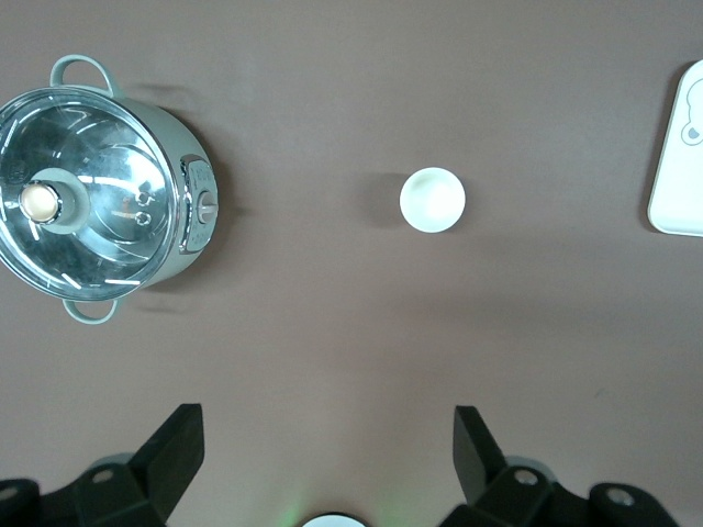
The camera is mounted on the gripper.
Question: Is the distance from the camera to the point at (437, 212) greater than the distance to the point at (462, 322)?
1) No 2) Yes
Answer: 1

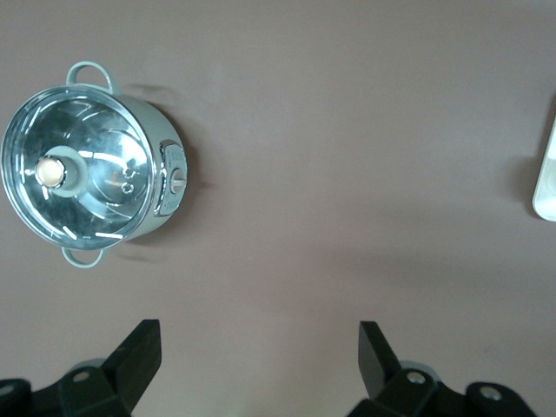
Question: Is the distance from the camera to the point at (227, 105) greater than the distance to the point at (146, 214)?
1) Yes 2) No
Answer: 1

